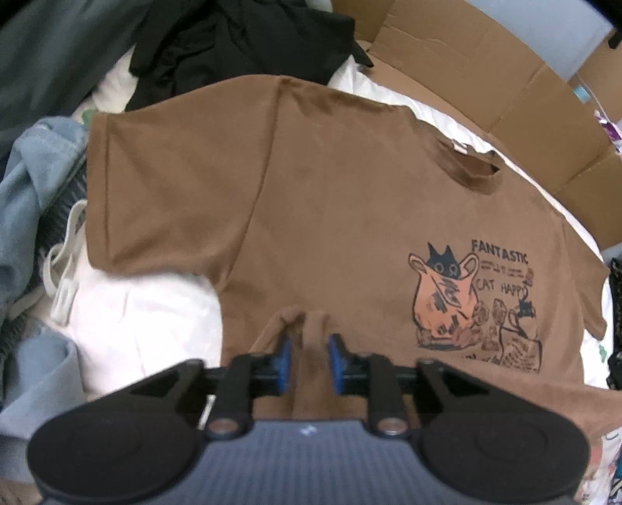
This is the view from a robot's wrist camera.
Input: If I'm looking through this camera, how far away is the spot at 117,177? I need it in centimetres.
Output: 19.1 centimetres
Input: How far are the spot at 301,281 and the spot at 180,215 from each other? I need it in centimetres.
Output: 11.0 centimetres
Input: What's the range from the camera to the spot at 301,281? I need it in centimetres.
Output: 21.9 centimetres
